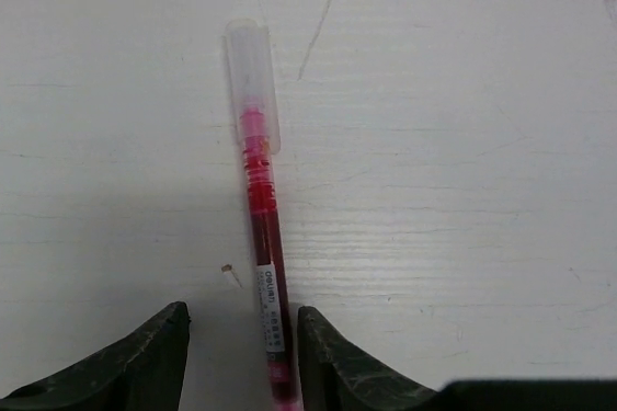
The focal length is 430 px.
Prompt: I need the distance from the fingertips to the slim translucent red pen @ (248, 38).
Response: Roughly 9.7 cm.

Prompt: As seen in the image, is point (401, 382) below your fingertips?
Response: Yes.

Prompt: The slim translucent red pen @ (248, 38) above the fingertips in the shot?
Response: Yes.

